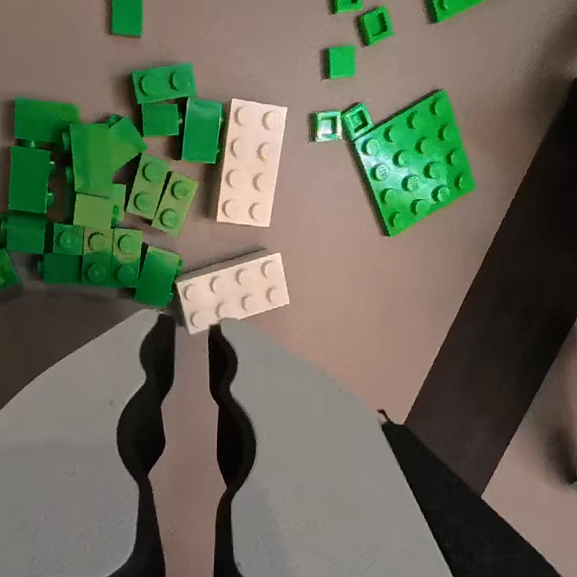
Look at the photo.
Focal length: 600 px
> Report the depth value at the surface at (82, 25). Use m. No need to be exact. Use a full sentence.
By my estimate, the surface at (82, 25) is 0.16m from the camera.
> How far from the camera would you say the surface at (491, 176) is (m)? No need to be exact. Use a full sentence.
In camera coordinates, the surface at (491, 176) has a depth of 0.21m.
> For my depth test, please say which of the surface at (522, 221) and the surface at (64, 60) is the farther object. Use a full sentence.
Comparing how far the surface at (522, 221) and the surface at (64, 60) are from the camera, the farther is the surface at (522, 221).
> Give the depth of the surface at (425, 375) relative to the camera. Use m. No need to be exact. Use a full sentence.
The z-distance from the camera to the surface at (425, 375) is 0.22m.
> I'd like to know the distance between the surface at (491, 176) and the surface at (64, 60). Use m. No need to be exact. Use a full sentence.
As the crow flies, the surface at (491, 176) to the surface at (64, 60) is 0.14m.
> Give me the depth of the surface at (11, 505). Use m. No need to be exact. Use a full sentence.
Seen from the camera, the surface at (11, 505) lies at a depth of 0.07m.
